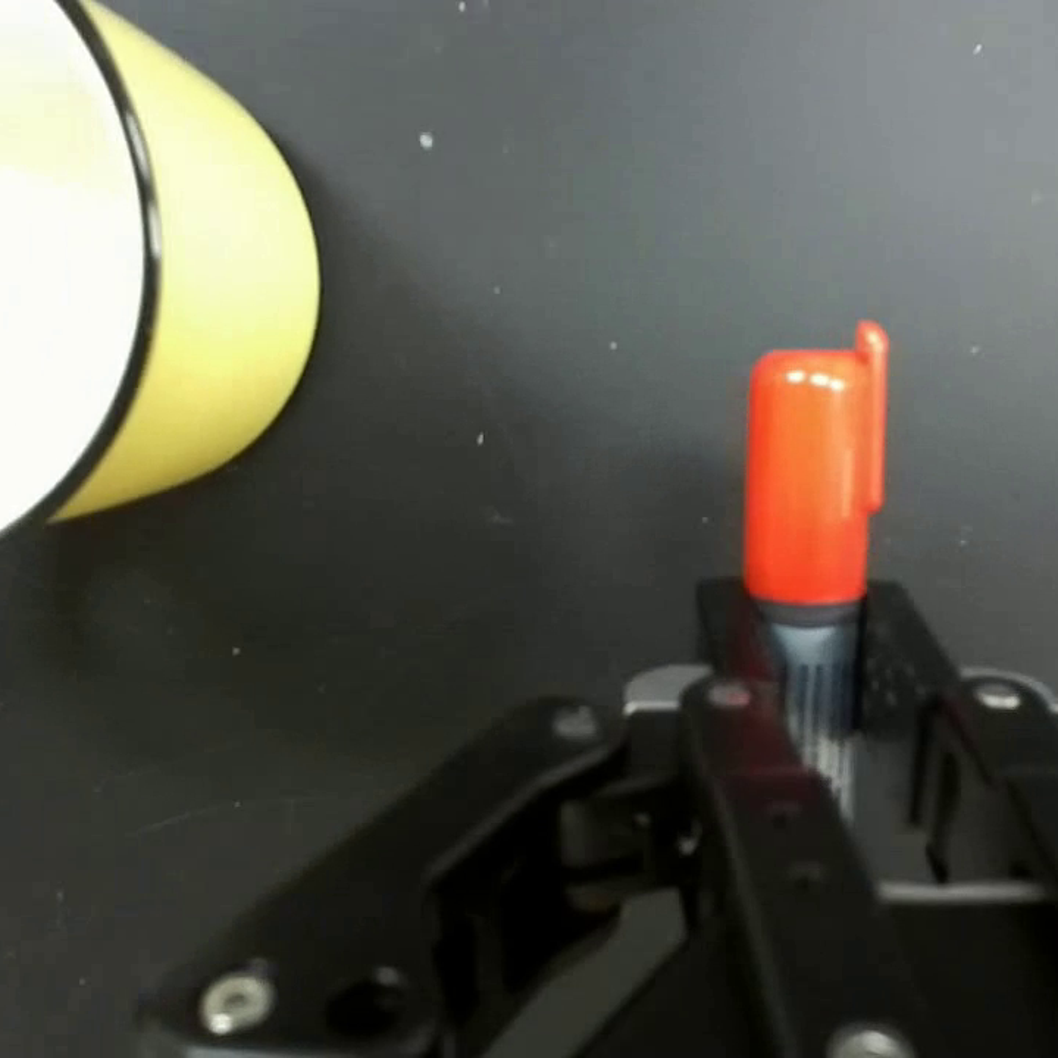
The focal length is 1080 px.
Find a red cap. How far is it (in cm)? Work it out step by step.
Location: (820, 387)
Edge pixels: (810, 604), (819, 350)
Apparent size = √((819 − 810)² + (604 − 350)²) = 254 px
True size ≈ 3.8 cm
Distance from the camera = focal length × true size ÷ apparent size = 1080 × 3.8 ÷ 254 = 16.2 cm
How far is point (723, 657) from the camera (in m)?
0.14
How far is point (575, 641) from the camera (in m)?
0.23
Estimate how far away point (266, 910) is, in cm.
9.2
